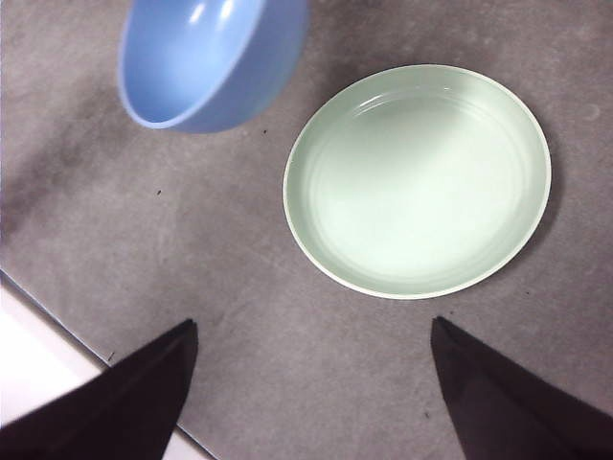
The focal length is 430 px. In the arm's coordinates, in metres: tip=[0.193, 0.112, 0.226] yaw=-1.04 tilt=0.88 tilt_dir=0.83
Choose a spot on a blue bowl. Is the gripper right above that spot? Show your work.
Blue bowl: at (205, 64)
Going straight down, the gripper lands at: (412, 399)
Offset right in the image ≈ -0.119 m
Offset up in the image ≈ 0.230 m
Image right, in the arm's axes = (cos(yaw), sin(yaw)) = (cos(-1.04), sin(-1.04)) = (0.506, -0.862)
Image up, in the arm's axes = (-sin(yaw), cos(yaw)) = (0.862, 0.506)
Move = offset right * image right + offset up * image up = -0.119 * (0.506, -0.862) + 0.230 * (0.862, 0.506) = (0.138, 0.219) m
Target = tip + move = (0.193, 0.112) + (0.138, 0.219) = (0.331, 0.331) m
Length of the move = sqrt(0.138^2 + 0.219^2) = 0.259 m
Lined up (within 0.02 m)? 0.259 >= 0.02, so no
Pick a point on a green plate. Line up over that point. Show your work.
Green plate: at (416, 184)
Going straight down, the gripper lands at: (412, 399)
Offset right in the image ≈ 0.020 m
Offset up in the image ≈ 0.162 m
Image right, in the arm's axes = (cos(yaw), sin(yaw)) = (cos(-1.04), sin(-1.04)) = (0.506, -0.862)
Image up, in the arm's axes = (-sin(yaw), cos(yaw)) = (0.862, 0.506)
Move = offset right * image right + offset up * image up = 0.020 * (0.506, -0.862) + 0.162 * (0.862, 0.506) = (0.150, 0.065) m
Target = tip + move = (0.193, 0.112) + (0.150, 0.065) = (0.343, 0.177) m
Length of the move = sqrt(0.150^2 + 0.065^2) = 0.163 m
Lined up to begin with (within 0.02 m)? 0.163 >= 0.02, so no
